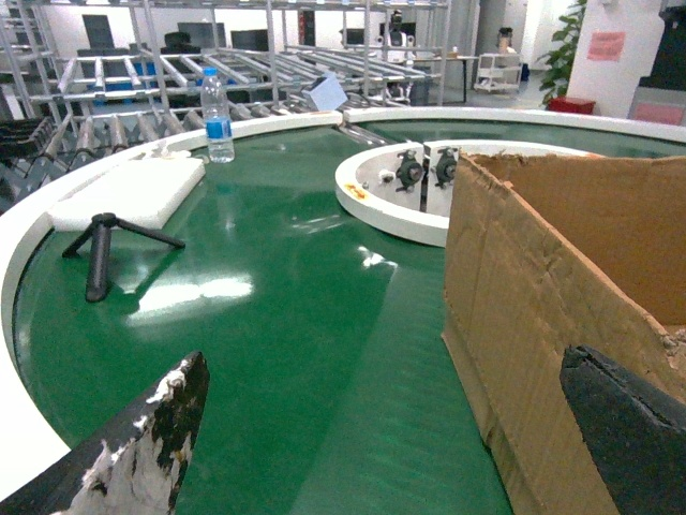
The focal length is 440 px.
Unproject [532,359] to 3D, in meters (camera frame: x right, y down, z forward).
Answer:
(0.104, 0.053, 0.251)

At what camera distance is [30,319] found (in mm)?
510

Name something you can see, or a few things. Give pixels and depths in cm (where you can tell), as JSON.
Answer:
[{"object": "belt", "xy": [278, 322], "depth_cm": 50.9}, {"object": "white foam slab", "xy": [130, 190], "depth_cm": 79.3}, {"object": "black tripod", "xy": [102, 252], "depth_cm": 57.4}, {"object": "water bottle", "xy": [218, 117]}]

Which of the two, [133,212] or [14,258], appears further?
[133,212]

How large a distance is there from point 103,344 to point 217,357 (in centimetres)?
13.3

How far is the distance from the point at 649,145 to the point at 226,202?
1.197 m

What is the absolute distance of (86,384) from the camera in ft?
1.374

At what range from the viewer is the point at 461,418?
383 mm

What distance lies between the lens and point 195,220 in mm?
767

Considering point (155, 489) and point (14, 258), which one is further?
point (14, 258)

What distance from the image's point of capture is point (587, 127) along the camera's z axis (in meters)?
1.411

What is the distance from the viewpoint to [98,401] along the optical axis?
40.0 cm

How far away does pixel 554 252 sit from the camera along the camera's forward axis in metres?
0.222

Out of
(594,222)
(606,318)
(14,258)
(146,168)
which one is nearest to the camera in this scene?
(606,318)

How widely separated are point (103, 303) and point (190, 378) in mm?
533

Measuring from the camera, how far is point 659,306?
464 millimetres

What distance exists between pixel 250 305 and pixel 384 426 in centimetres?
24.3

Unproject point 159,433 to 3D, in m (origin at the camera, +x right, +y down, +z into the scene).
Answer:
(-0.035, 0.030, 0.078)
